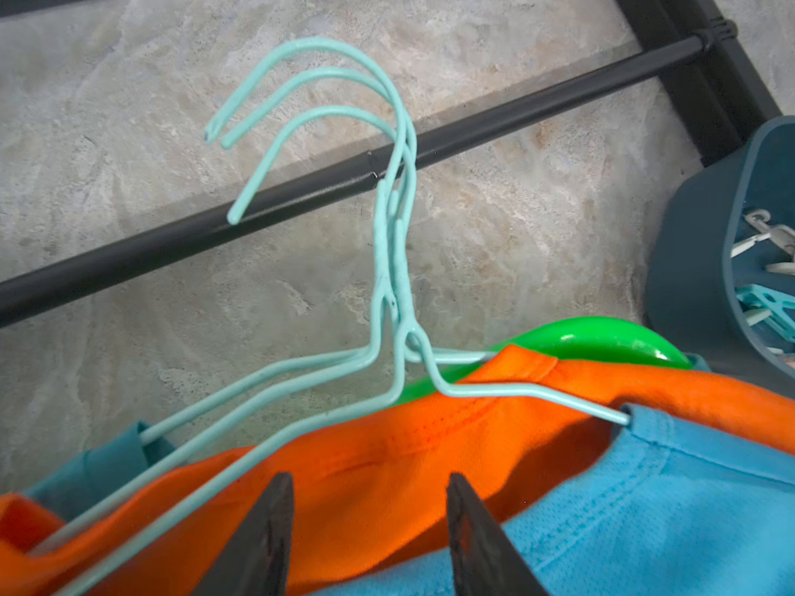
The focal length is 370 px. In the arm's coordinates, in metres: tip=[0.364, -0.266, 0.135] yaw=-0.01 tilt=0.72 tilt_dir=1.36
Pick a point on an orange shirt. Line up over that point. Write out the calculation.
Orange shirt: pixel (420, 433)
Spot straight below the gripper: (362, 471)
Error right in the picture ≈ 0.019 m
Error up in the picture ≈ 0.010 m
Picture right, in the arm's axes = (cos(yaw), sin(yaw)) = (cos(-0.01), sin(-0.01)) = (1.000, -0.010)
Picture up, in the arm's axes = (-sin(yaw), cos(yaw)) = (0.010, 1.000)
Move = error right · picture right + error up · picture up = 0.019 · (1.000, -0.010) + 0.010 · (0.010, 1.000) = (0.019, 0.010) m
Target = tip + move = (0.364, -0.266) + (0.019, 0.010) = (0.383, -0.256) m
Length of the move = √(0.019² + 0.010²) = 0.021 m
Already lined up (within 0.02 m)? 0.021 ≥ 0.02, so no
